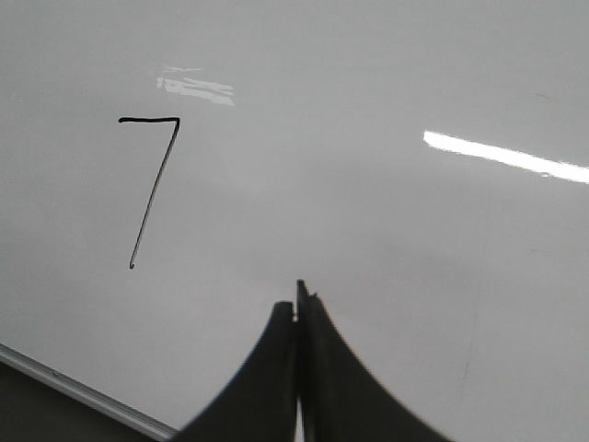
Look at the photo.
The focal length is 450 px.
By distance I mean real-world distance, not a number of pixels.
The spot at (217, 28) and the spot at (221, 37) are 9 mm apart.
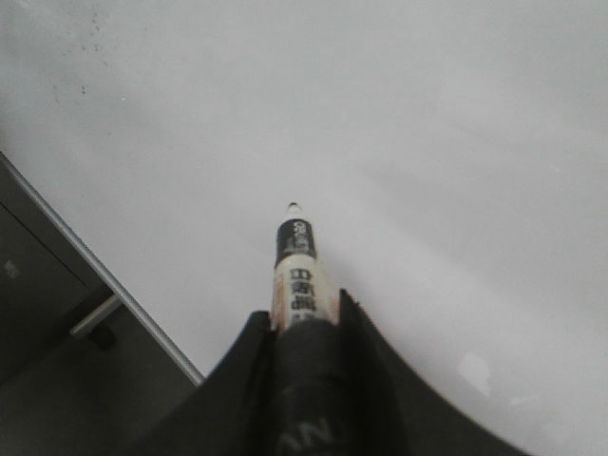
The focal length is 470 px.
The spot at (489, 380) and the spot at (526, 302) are 48 mm apart.
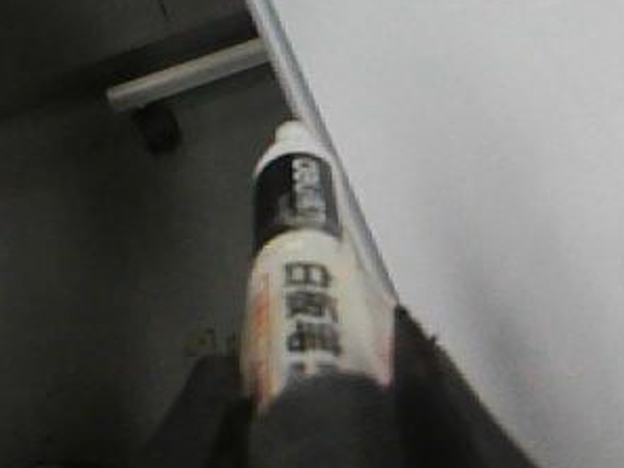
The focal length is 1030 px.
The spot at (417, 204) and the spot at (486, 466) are 335 mm apart.
